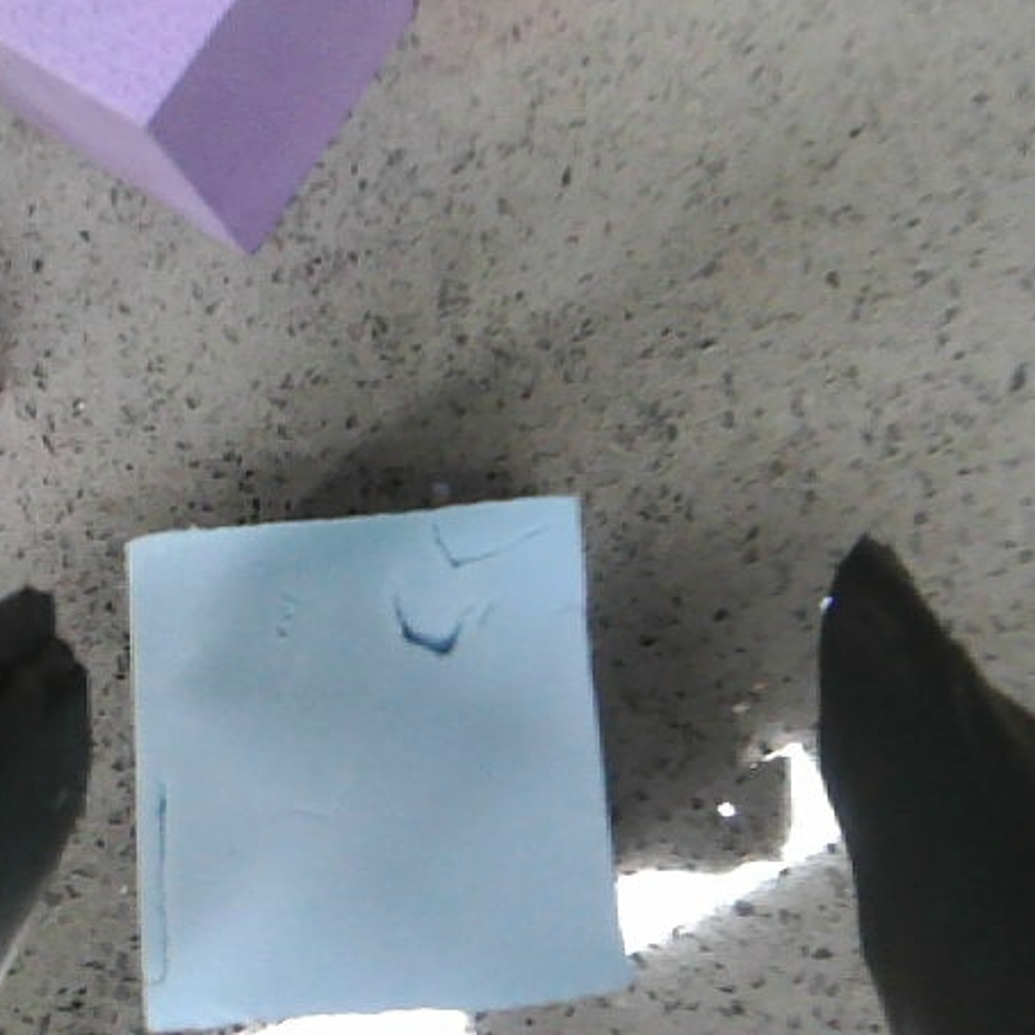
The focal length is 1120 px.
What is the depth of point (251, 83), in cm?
17.7
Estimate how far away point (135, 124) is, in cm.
15.8
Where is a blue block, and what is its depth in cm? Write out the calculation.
Position in the image: (372, 805)
Edges: (140, 788), (599, 746)
Apparent span = sqrt((599 - 140)^2 + (788 - 746)^2) = 461 px
Real span: about 5.8 cm
Distance from the camera = focal length * real span / apparent span = 1120 * 5.8 / 461 = 14.1 cm
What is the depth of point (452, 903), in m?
0.14
